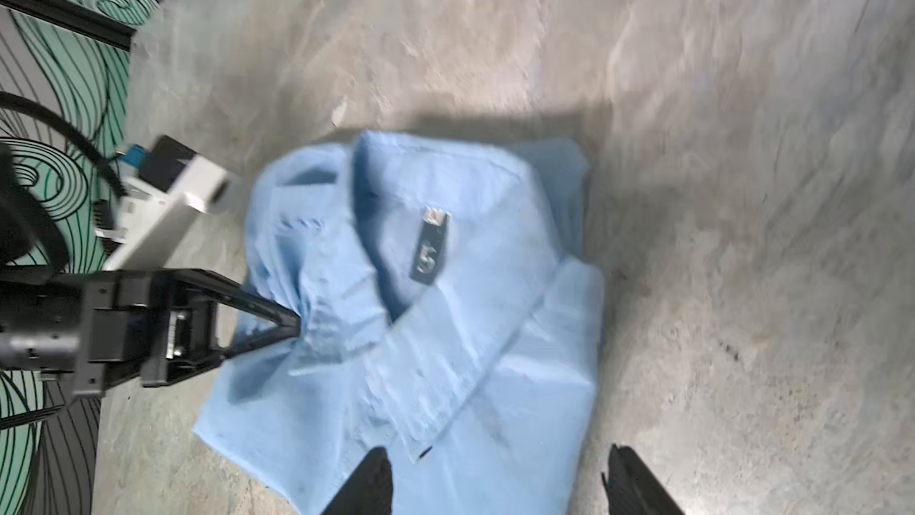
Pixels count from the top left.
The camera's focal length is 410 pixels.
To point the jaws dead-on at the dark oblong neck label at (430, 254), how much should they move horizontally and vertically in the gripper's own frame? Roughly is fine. The in-plane displacement from the gripper axis to the dark oblong neck label at (430, 254) amounts to 3cm to the left and 3cm down.
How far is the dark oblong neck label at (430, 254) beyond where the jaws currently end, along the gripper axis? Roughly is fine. Approximately 14cm.
